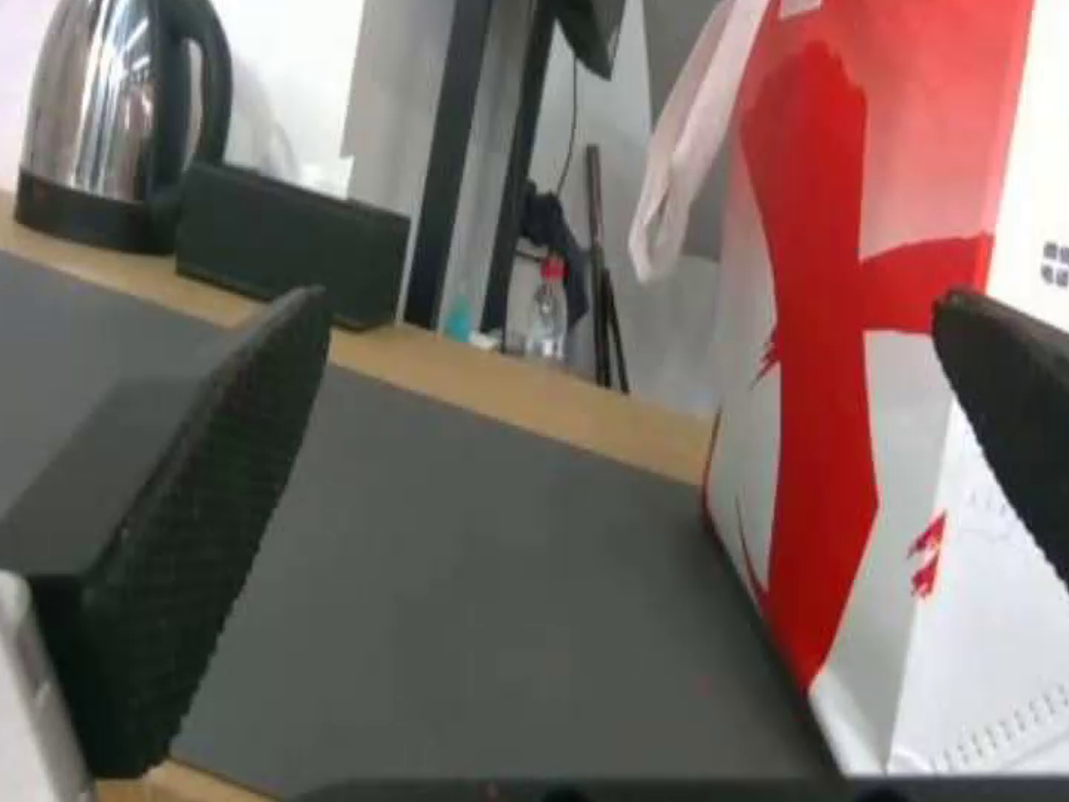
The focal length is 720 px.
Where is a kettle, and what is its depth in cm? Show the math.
Pixel: (111, 141)
Edges: (32, 82), (229, 121)
Span in the image = sqrt((229 - 32)^2 + (121 - 82)^2) = 201 px
Real span ≈ 20.4 cm
Distance from the camera = focal length * real span / span in the image = 720 * 20.4 / 201 = 73.1 cm
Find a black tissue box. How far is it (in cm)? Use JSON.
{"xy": [260, 237], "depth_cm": 76.5}
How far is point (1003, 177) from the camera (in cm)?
27.6
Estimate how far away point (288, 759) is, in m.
0.228
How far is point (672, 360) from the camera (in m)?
2.810
